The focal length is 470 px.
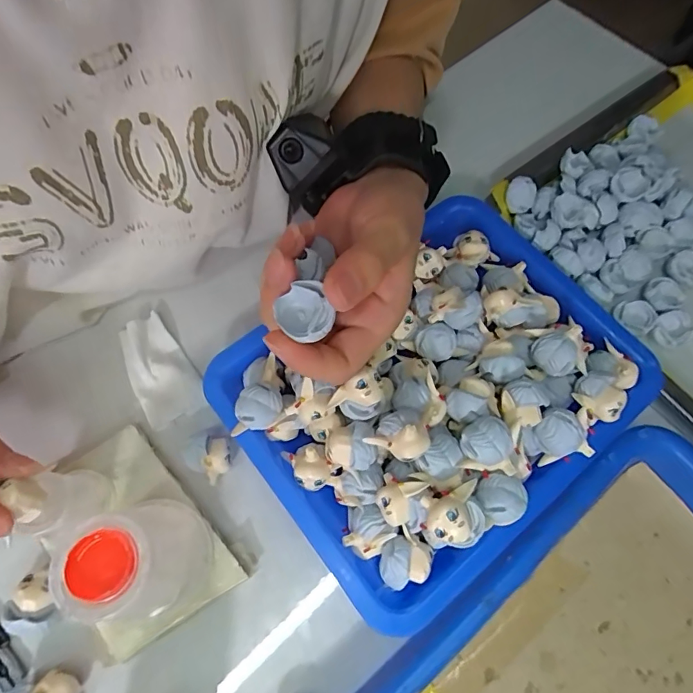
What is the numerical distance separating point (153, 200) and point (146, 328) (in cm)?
9.3

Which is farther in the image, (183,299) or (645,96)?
(645,96)

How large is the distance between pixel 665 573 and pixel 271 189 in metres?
0.30

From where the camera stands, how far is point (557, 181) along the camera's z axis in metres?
0.33

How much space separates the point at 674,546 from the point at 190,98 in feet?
1.08

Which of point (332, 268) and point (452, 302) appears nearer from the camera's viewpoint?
point (332, 268)

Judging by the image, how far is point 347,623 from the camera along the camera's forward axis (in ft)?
0.79

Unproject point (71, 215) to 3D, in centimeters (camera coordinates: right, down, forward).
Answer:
(-12.4, -5.9, 21.1)

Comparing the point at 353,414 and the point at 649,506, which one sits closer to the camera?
the point at 353,414

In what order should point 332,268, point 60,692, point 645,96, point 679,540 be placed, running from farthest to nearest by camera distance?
point 645,96, point 679,540, point 60,692, point 332,268

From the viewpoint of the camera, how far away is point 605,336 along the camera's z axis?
0.28 meters

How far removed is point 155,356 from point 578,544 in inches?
10.41

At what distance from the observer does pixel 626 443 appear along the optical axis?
0.25m

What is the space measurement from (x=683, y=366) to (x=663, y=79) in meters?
0.23

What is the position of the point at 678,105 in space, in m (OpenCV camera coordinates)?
(0.252, -0.183, 0.353)

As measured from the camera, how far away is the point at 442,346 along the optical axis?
270mm

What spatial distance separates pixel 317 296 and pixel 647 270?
0.24m

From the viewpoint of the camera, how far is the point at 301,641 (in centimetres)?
23.8

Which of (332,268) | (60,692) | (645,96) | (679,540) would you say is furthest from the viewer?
(645,96)

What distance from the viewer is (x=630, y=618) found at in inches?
9.55

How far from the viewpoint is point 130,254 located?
0.831ft

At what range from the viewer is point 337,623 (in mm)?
240

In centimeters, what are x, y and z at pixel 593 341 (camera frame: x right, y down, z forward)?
(14.8, -0.3, 27.9)
